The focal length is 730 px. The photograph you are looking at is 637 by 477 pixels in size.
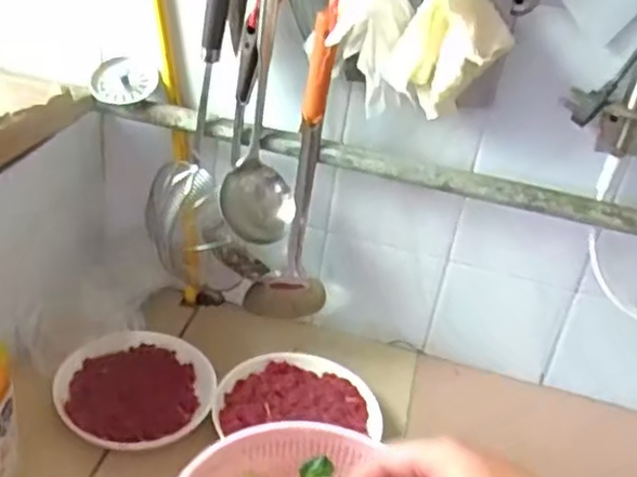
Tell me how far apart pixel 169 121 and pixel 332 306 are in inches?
12.74

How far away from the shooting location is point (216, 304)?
973mm

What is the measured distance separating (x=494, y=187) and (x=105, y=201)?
496 mm

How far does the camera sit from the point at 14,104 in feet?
2.25

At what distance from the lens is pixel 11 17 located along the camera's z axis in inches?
33.18

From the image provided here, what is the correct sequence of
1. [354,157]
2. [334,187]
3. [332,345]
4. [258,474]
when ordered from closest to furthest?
[258,474] → [354,157] → [334,187] → [332,345]

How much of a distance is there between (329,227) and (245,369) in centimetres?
19.7

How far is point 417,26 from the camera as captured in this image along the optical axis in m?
0.68

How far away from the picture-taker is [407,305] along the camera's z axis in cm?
92.9

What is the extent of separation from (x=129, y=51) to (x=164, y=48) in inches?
2.05

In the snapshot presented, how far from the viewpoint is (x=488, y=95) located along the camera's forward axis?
76.8 centimetres

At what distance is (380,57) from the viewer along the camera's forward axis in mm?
704

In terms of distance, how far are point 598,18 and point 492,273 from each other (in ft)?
1.04

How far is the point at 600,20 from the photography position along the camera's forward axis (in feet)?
2.25

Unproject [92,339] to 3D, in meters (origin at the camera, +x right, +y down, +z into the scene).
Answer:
(-0.253, 0.113, 0.810)

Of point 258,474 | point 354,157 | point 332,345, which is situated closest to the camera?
point 258,474

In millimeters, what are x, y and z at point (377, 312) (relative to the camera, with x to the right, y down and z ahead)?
(75, 94, 944)

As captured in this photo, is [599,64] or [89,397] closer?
[599,64]

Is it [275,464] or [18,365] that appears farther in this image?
[18,365]

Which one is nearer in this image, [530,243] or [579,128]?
[579,128]

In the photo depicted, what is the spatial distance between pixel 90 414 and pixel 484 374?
0.47m

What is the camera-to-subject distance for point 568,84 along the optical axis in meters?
0.73

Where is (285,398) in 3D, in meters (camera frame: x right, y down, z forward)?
(-0.037, 0.180, 0.827)
